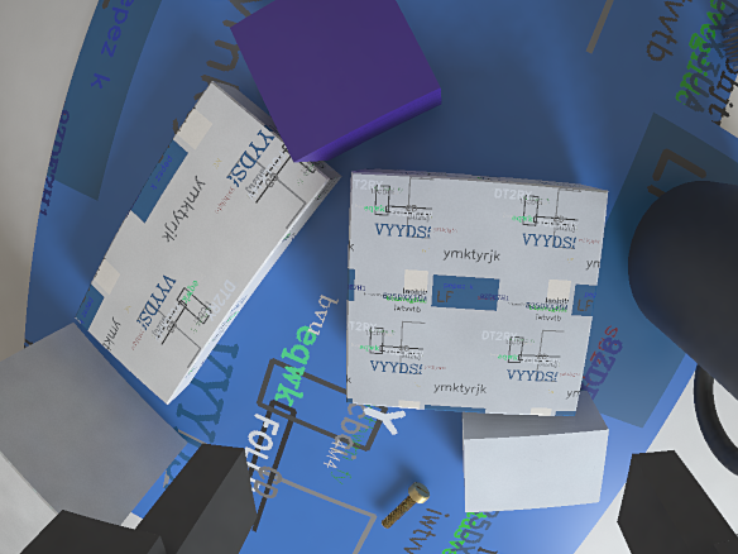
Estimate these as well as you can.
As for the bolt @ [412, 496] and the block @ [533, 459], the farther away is the bolt.
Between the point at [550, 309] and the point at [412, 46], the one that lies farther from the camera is the point at [550, 309].
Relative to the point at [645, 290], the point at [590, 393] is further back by 3.7cm.
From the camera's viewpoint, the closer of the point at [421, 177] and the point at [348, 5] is the point at [348, 5].
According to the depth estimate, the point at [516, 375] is 19.2cm from the camera.
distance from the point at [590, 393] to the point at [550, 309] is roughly 7.8cm
